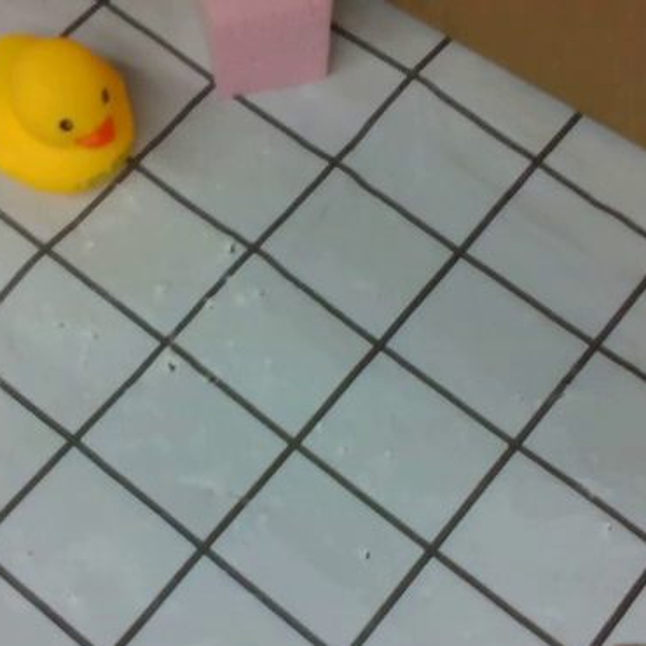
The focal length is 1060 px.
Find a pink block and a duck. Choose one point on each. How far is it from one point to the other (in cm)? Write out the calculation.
Pink block: pixel (268, 42), depth ~ 31.4 cm
Duck: pixel (54, 117), depth ~ 29.2 cm
Difference in the image plane ~ 6.5 cm
Depth difference = 31.4 - 29.2 = 2.2 cm
Total distance = sqrt(difference in the image plane**2 + depth difference**2) = sqrt(6.5**2 + 2.2**2) = 6.9 cm
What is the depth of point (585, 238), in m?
0.32
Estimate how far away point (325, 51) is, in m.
0.32
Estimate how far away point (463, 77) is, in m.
0.34
